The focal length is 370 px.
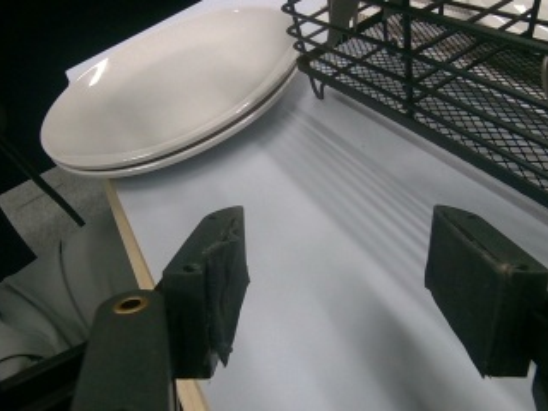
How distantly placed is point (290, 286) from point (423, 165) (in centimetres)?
8.8

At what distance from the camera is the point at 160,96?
0.983 feet

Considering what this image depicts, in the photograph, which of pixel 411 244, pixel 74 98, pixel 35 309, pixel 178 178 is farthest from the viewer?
pixel 74 98

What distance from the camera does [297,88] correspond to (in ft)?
0.85

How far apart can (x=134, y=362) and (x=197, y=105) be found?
23.8 centimetres

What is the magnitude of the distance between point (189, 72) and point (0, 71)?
0.99 meters

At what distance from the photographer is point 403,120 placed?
162 mm

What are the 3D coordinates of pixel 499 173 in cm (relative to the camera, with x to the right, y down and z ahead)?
(8.2, -1.2, 12.8)

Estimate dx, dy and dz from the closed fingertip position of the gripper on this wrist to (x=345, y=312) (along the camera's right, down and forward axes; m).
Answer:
(0.010, 0.035, 0.031)

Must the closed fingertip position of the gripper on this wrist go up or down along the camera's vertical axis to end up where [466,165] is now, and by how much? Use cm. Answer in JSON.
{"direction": "up", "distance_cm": 2.6}

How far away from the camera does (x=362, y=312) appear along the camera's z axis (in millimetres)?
140

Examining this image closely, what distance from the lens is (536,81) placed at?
18.6cm

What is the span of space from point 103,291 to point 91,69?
0.19m

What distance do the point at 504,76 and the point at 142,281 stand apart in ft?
0.73

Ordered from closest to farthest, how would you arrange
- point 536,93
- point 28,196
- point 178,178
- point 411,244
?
1. point 411,244
2. point 536,93
3. point 178,178
4. point 28,196

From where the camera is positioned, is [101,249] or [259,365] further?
[101,249]

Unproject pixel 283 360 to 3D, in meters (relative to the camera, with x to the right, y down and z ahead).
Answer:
(0.004, 0.058, 0.139)

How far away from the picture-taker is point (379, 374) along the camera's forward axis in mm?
124

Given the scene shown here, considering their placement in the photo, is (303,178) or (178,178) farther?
(178,178)

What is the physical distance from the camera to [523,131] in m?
0.12

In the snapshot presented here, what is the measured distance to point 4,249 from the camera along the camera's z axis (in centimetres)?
43.2

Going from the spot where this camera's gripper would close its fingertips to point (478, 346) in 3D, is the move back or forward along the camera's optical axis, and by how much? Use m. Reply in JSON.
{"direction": "back", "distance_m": 0.044}

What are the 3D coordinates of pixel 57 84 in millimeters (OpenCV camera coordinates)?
(-606, -340, 1094)

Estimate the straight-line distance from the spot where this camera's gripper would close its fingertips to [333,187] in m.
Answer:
0.08

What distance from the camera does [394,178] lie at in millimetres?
178

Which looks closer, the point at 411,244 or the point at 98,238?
the point at 411,244

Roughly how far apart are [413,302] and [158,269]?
121 millimetres
